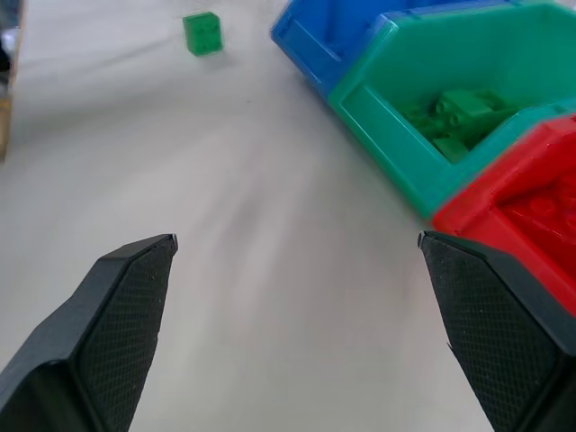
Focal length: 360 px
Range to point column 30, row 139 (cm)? 26.9cm
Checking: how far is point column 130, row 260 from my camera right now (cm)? 7.4cm
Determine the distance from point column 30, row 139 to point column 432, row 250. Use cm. 29.9cm
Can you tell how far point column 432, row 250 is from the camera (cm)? 9.7cm
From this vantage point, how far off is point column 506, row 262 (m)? 0.073m
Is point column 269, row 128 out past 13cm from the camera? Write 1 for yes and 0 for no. 1
